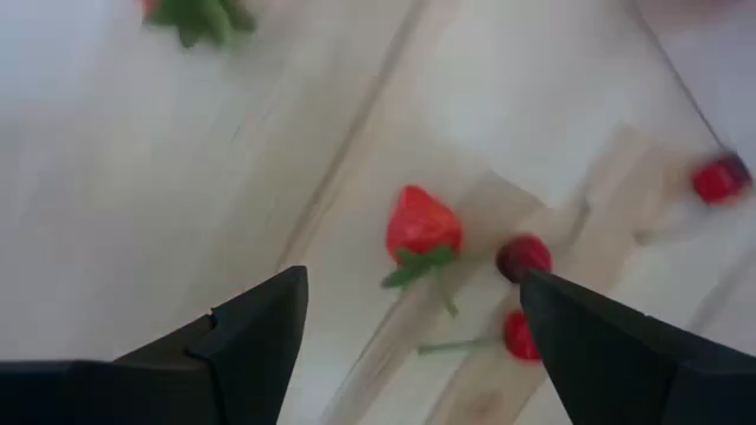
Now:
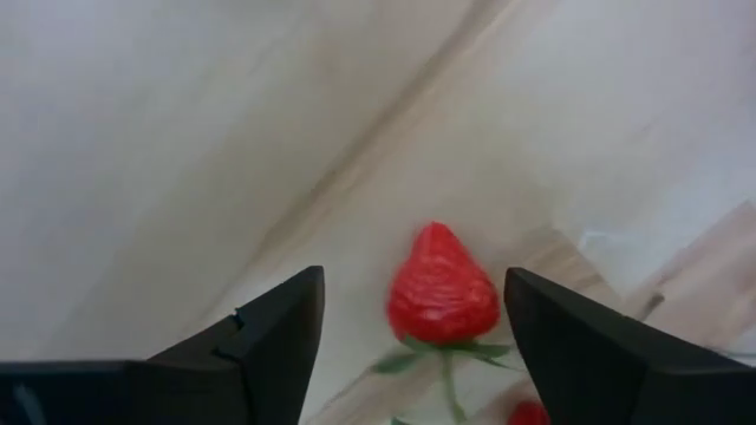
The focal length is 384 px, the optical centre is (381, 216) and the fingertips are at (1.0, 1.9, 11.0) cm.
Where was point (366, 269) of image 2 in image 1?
[368, 225]
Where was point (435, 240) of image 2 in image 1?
[409, 196]
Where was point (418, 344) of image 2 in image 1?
[408, 256]
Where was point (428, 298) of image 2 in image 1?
[411, 231]
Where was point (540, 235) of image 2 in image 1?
[482, 179]
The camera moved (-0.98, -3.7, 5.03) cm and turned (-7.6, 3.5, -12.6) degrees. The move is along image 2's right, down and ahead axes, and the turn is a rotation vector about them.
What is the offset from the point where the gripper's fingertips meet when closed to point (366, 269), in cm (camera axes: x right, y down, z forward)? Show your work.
Same point in image 1: (368, 225)
Lens distortion: small
With the camera's turn undone = (368, 225) rotated by (7.6, -3.5, 12.6) degrees = (348, 169)
Parallax in y = 169 - 269 = -100 px
Pixels from centre = 169 - 216 = -47 px
Depth = (focal length · move down - pixels from centre · move ahead) / parallax = (384 · (-3.7) - (-47) · 5.03) / (-100) = (-1420.8 - (-236.41)) / (-100) = -1184.39 / (-100) = 11.8 cm
Right of the camera = (x - centre x) · depth / focal length = (366 - 381) · 11.8 / 384 = -0.5 cm
Down from the camera = (y - centre y) · depth / focal length = (269 - 216) · 11.8 / 384 = 1.6 cm
Offset = (right, down, depth) - fingertips = (-0.5, 1.6, 11.8) - (1.0, 1.9, 11.0) = (-1.5, -0.3, 0.8) cm
Between the fingers? maybe
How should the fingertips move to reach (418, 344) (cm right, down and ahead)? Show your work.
Same point in image 1: (408, 256)
Lens distortion: small
With the camera's turn undone = (408, 256) rotated by (7.6, -3.5, 12.6) degrees = (381, 208)
Parallax in y = 208 - 344 = -136 px
Pixels from centre = 208 - 216 = -8 px
Depth = (focal length · move down - pixels from centre · move ahead) / parallax = (384 · (-3.7) - (-8) · 5.03) / (-136) = (-1420.8 - (-40.24)) / (-136) = -1380.56 / (-136) = 10.2 cm
Right of the camera = (x - centre x) · depth / focal length = (418 - 381) · 10.2 / 384 = 1.0 cm
Down from the camera = (y - centre y) · depth / focal length = (344 - 216) · 10.2 / 384 = 3.4 cm
Offset = (right, down, depth) - fingertips = (1.0, 3.4, 10.2) - (1.0, 1.9, 11.0) = (0.0, 1.5, -0.8) cm
Between the fingers? maybe
